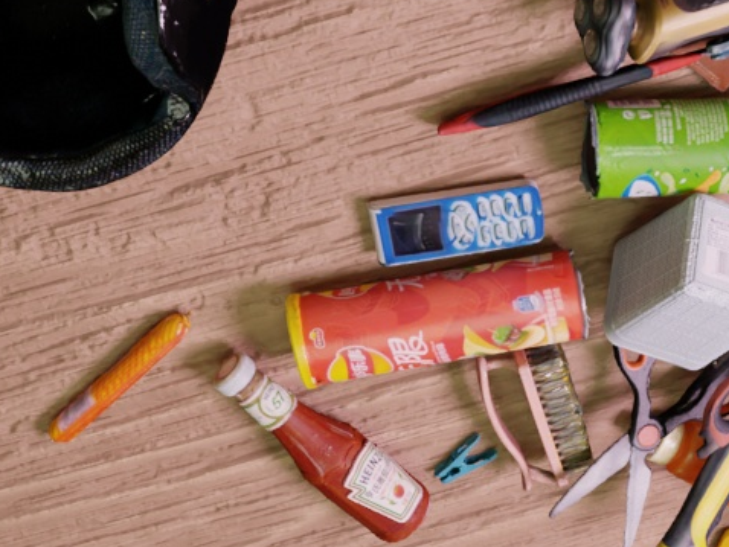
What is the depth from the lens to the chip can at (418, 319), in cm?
103.9
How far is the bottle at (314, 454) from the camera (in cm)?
110.3
